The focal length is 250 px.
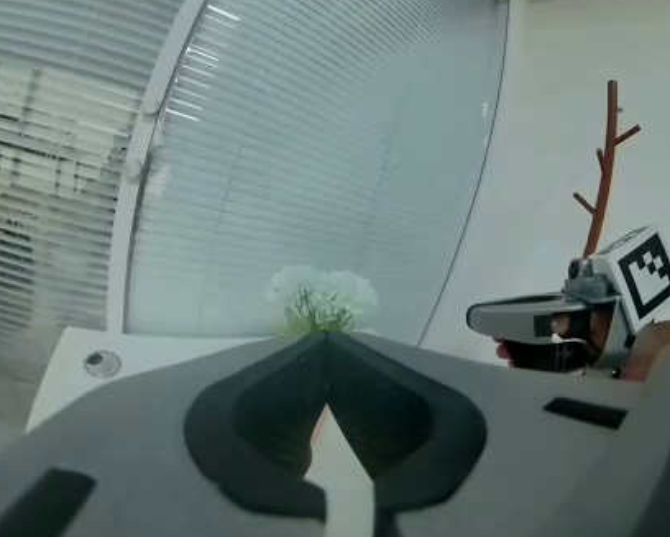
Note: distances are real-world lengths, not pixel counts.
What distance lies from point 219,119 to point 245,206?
0.584 ft

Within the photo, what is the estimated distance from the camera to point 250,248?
0.512 meters

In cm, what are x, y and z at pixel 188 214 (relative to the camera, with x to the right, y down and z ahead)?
(-27.6, -9.3, 41.3)

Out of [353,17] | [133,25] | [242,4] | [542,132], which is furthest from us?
[542,132]

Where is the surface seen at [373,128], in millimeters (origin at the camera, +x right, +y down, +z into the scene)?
(101, -346, 552)

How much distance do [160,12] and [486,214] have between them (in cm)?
118.4

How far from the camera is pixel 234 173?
1.401 feet

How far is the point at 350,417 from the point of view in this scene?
101mm

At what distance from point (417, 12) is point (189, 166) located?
2.528ft

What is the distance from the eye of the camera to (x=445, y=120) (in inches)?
27.03

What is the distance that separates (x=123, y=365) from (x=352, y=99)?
716 millimetres

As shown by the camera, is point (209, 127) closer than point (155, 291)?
Yes

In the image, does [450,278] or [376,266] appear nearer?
[376,266]

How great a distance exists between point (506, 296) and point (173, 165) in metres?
1.138

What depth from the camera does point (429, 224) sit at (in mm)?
826

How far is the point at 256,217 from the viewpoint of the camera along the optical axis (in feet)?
1.610

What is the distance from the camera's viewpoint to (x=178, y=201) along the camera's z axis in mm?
392

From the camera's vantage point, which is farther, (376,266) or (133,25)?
(376,266)

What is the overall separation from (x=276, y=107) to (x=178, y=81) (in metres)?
0.194

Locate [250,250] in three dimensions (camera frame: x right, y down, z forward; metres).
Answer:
(-0.181, -0.035, 0.513)

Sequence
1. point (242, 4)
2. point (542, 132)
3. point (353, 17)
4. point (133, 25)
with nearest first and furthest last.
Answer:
point (133, 25) < point (242, 4) < point (353, 17) < point (542, 132)

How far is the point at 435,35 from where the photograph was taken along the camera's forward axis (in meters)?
0.533

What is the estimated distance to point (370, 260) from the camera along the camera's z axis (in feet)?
2.379
